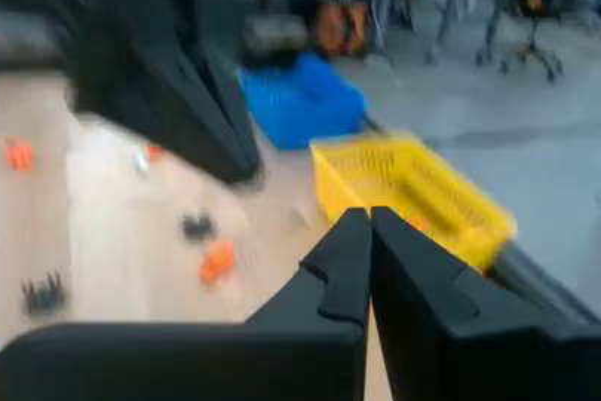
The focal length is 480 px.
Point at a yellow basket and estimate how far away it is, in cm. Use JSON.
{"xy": [377, 171], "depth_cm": 47.7}
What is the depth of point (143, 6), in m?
0.188
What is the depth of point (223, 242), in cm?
39.7
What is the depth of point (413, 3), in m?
4.357
